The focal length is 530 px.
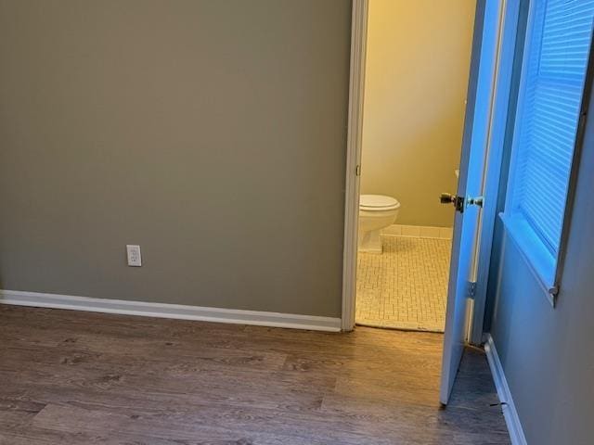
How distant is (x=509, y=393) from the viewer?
6.91 ft

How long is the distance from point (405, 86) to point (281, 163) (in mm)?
1795

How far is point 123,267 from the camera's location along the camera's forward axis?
2.90 m

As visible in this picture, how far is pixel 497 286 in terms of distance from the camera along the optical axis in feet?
7.95

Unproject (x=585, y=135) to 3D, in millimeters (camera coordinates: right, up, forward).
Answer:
(773, 233, 1419)

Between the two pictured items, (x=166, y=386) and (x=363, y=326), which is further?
(x=363, y=326)

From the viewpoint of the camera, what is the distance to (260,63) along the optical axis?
2463 millimetres

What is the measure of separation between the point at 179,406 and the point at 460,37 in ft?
10.2

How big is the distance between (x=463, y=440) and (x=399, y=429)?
0.23 metres

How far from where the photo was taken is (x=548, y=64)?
1883 millimetres

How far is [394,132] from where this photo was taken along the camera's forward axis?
13.4ft

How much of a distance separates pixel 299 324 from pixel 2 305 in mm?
1742

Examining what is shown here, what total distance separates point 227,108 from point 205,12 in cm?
44

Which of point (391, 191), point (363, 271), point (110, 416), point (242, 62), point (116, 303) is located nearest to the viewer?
point (110, 416)

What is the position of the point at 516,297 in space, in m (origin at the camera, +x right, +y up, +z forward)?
(0.87, -0.30, 2.09)

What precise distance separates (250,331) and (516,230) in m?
1.41

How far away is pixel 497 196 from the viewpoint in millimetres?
2389

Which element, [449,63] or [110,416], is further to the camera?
[449,63]

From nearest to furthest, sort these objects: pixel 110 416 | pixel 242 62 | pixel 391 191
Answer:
pixel 110 416 < pixel 242 62 < pixel 391 191

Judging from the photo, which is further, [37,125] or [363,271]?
[363,271]

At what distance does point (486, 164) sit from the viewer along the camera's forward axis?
7.48 feet

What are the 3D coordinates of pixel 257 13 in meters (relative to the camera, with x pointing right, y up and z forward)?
(-0.18, 0.95, 2.40)

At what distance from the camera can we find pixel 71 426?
2.04m
